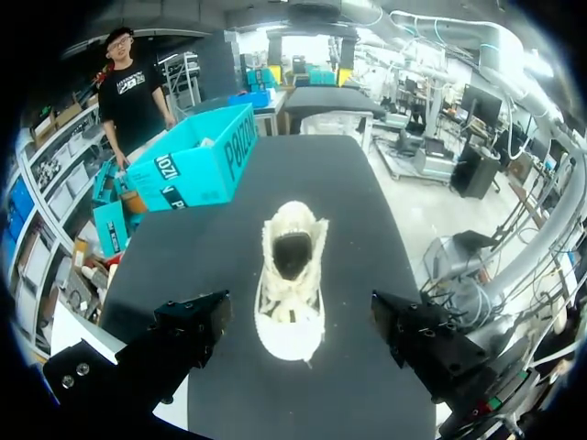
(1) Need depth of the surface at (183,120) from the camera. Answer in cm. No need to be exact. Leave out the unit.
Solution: 59
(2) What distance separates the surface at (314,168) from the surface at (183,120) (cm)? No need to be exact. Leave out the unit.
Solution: 56
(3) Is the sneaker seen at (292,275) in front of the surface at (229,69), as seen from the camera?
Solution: yes
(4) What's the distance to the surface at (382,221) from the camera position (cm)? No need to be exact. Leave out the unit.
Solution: 39
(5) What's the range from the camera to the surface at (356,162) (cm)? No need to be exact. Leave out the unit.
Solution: 56
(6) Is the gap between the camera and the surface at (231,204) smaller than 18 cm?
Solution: no
